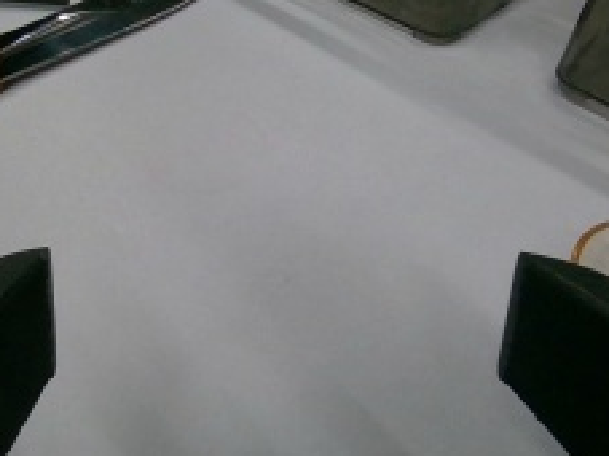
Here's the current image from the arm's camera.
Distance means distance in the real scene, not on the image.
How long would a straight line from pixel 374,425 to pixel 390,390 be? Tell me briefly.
The distance is about 0.009 m.
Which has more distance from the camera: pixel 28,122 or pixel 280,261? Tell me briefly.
Pixel 28,122 is further.
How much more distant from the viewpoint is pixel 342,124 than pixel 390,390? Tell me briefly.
Something like 0.060 m.
